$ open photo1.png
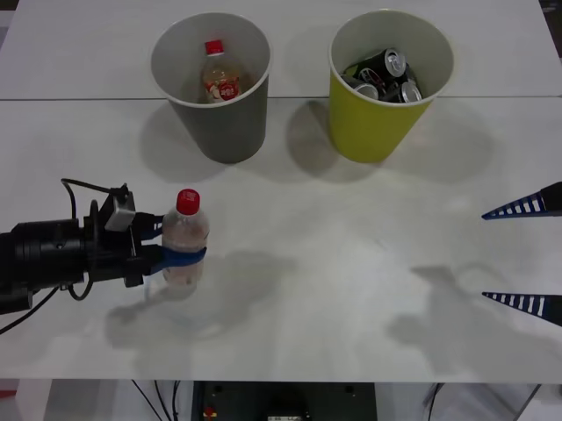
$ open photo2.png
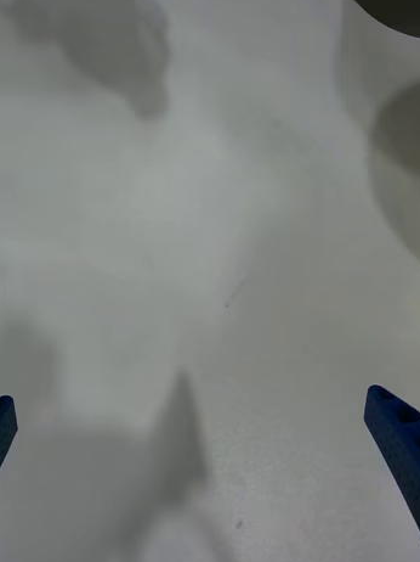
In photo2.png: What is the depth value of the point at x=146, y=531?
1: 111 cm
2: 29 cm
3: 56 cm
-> 2: 29 cm
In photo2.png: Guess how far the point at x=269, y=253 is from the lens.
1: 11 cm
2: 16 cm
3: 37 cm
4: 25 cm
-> 3: 37 cm
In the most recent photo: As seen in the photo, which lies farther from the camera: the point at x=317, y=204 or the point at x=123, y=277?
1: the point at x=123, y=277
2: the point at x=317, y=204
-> 2: the point at x=317, y=204
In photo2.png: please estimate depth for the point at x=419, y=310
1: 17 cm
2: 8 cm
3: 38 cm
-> 3: 38 cm
